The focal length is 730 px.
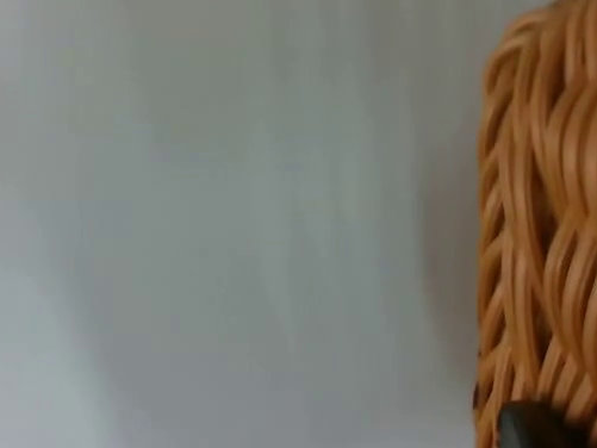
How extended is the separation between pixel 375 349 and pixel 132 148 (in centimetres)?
10.0

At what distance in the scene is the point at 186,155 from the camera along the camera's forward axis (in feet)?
0.644

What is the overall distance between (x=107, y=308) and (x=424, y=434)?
11.8 cm

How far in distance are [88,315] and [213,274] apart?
3.6 centimetres

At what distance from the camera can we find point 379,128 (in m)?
0.216

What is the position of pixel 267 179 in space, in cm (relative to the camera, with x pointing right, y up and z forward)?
(-0.9, 1.3, 20.6)

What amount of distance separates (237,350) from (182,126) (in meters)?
0.068

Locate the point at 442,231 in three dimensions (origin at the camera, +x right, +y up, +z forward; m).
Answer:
(0.046, -0.002, 0.232)

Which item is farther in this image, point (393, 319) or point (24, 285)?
point (393, 319)

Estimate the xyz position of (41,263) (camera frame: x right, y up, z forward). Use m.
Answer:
(-0.066, -0.010, 0.188)

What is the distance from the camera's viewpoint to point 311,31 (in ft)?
0.664

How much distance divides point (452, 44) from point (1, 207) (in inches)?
5.26

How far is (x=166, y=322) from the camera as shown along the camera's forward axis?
20.5cm

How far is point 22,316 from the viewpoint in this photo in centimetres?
18.9

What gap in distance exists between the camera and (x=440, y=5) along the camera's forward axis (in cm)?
21.5

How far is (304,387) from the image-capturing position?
22.6 centimetres

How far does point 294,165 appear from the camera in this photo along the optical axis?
209mm

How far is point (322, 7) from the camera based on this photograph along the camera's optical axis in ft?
0.662
